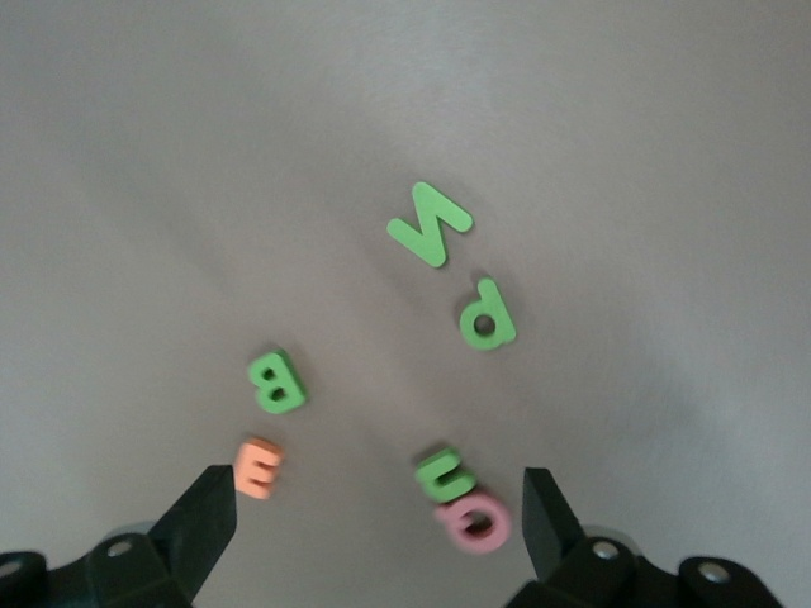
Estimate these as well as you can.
to point at the green letter at (488, 310) how must the gripper move in left right and up down
=> Right 5 cm / up 6 cm
Given the gripper's current pointing direction, how far ahead of the fingertips is the green letter at (488, 310)?
=> 7 cm
